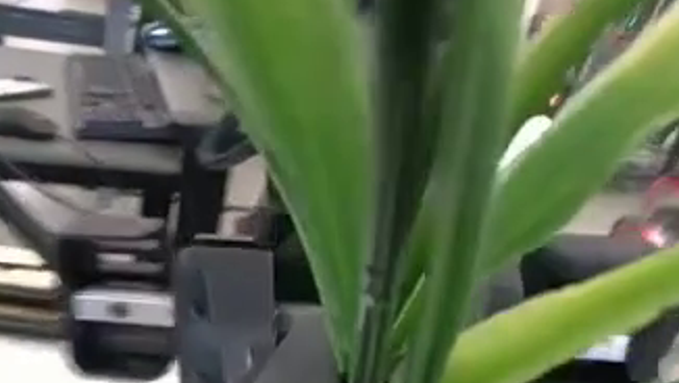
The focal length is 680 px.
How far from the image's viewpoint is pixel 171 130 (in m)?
1.01

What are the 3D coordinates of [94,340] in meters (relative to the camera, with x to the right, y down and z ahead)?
(-0.086, 0.052, 0.227)

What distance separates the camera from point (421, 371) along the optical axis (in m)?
0.08

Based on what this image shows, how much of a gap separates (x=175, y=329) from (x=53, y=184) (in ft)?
2.69

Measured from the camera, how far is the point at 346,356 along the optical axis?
8.3 cm

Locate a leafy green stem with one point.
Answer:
(390,161)

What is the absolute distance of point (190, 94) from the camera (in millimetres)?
1100

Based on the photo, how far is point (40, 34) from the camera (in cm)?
221.7

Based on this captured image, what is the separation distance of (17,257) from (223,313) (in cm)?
66.9

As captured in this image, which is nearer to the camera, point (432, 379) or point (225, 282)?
point (432, 379)

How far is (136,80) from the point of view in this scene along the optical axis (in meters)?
1.21

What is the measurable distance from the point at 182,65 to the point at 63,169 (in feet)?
1.18

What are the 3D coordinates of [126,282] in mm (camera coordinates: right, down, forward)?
(-74, 32, 227)

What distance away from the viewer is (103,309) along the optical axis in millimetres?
224

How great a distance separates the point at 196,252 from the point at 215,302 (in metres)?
0.02

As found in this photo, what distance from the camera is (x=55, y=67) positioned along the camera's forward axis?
4.255ft
